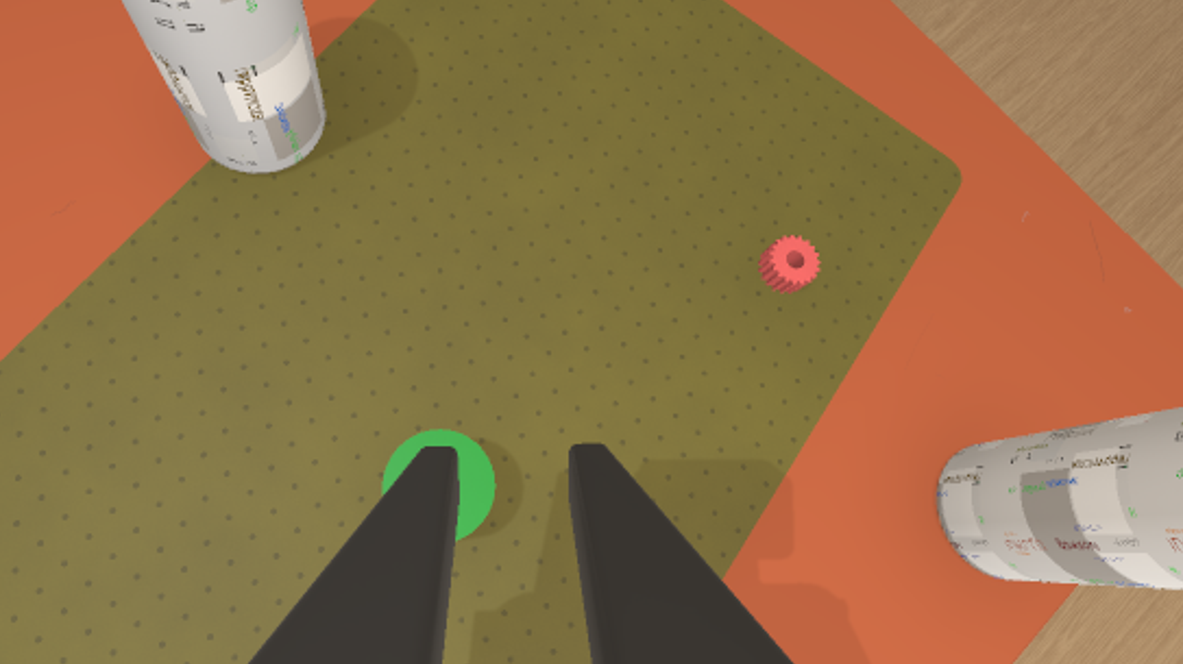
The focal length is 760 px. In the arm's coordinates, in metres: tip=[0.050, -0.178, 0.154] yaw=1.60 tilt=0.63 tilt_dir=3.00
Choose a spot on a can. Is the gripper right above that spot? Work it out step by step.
Can: at (223, 35)
Where the gripper would land if lowered straight down: (471, 504)
Offset right in the image ≈ -0.075 m
Offset up in the image ≈ 0.133 m
Image right, in the arm's axes = (cos(yaw), sin(yaw)) = (cos(1.60), sin(1.60)) = (-0.029, 1.000)
Image up, in the arm's axes = (-sin(yaw), cos(yaw)) = (-1.000, -0.029)
Move = offset right × image right + offset up × image up = -0.075 × (-0.029, 1.000) + 0.133 × (-1.000, -0.029) = (-0.131, -0.079) m
Target = tip + move = (0.050, -0.178) + (-0.131, -0.079) = (-0.081, -0.257) m
Length of the move = √((-0.131)² + (-0.079)²) = 0.153 m
Lined up (within 0.02 m)? 0.153 ≥ 0.02, so no
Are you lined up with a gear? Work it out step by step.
Gear: at (789, 264)
Where the gripper would land if lowered straight down: (471, 504)
Offset right in the image ≈ 0.141 m
Offset up in the image ≈ 0.100 m
Image right, in the arm's axes = (cos(yaw), sin(yaw)) = (cos(1.60), sin(1.60)) = (-0.029, 1.000)
Image up, in the arm's axes = (-sin(yaw), cos(yaw)) = (-1.000, -0.029)
Move = offset right × image right + offset up × image up = 0.141 × (-0.029, 1.000) + 0.100 × (-1.000, -0.029) = (-0.104, 0.138) m
Target = tip + move = (0.050, -0.178) + (-0.104, 0.138) = (-0.054, -0.040) m
Length of the move = √((-0.104)² + 0.138²) = 0.173 m
Lined up (within 0.02 m)? 0.173 ≥ 0.02, so no
